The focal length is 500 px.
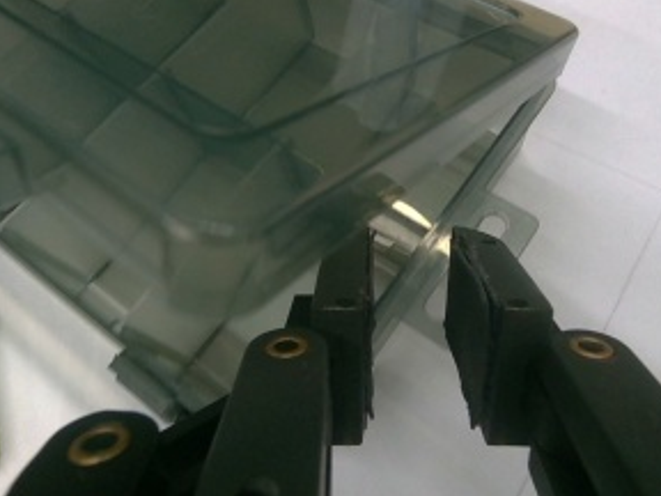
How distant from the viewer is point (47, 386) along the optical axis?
16.5 centimetres

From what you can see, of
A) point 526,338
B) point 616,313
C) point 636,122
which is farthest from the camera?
point 636,122

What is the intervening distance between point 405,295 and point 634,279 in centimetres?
8.8

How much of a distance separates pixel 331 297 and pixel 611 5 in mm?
192

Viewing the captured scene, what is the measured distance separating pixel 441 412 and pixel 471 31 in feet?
0.356

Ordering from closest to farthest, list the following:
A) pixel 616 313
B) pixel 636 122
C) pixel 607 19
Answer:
pixel 616 313
pixel 636 122
pixel 607 19

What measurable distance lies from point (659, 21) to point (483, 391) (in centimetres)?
18.6

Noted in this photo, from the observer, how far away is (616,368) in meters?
0.063

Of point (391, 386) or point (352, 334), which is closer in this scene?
point (352, 334)

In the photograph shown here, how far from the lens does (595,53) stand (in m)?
0.184

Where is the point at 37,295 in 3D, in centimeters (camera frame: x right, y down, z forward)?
(-10.1, 1.6, 18.0)

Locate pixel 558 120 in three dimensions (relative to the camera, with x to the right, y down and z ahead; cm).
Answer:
(8.2, -4.6, 17.4)

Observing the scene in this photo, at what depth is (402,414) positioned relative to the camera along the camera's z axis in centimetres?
14.2

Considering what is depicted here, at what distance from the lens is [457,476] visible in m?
0.133

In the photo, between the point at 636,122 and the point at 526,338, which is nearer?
the point at 526,338

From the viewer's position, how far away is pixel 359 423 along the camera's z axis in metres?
0.079

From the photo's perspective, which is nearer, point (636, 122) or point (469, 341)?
point (469, 341)

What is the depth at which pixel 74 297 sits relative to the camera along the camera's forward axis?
17.2 centimetres

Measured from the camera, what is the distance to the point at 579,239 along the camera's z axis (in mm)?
154

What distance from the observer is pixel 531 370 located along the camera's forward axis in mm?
73

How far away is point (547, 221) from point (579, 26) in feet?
0.293

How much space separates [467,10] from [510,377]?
113 millimetres

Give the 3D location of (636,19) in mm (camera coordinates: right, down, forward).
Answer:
(120, -90, 187)
